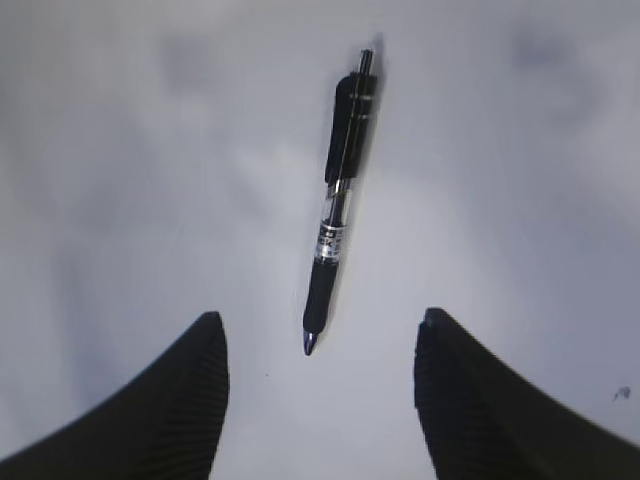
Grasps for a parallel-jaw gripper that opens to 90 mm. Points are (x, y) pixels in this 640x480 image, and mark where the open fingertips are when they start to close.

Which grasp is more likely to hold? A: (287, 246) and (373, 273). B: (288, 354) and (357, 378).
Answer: A

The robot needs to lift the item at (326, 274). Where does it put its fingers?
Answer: [[302, 210], [371, 229]]

